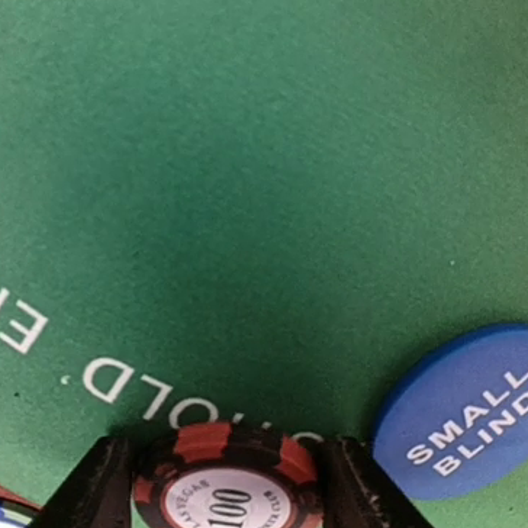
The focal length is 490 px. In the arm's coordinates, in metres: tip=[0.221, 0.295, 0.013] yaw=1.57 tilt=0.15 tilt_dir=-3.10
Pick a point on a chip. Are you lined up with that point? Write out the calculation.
Chip: pixel (221, 486)
Where the gripper would land: (228, 464)
Gap right in the picture: about -0.001 m
Gap up in the picture: about 0.002 m
Picture right, in the arm's axes = (cos(yaw), sin(yaw)) = (cos(1.57), sin(1.57)) = (0.001, 1.000)
Picture up, in the arm's axes = (-sin(yaw), cos(yaw)) = (-1.000, 0.001)
Move = gap right * picture right + gap up * picture up = -0.001 * (0.001, 1.000) + 0.002 * (-1.000, 0.001) = (-0.002, -0.001) m
Target = tip + move = (0.221, 0.295) + (-0.002, -0.001) = (0.219, 0.294) m
Length of the move = sqrt((-0.002)^2 + (-0.001)^2) = 0.002 m
Lined up (within 0.02 m)? 0.002 < 0.02, so yes
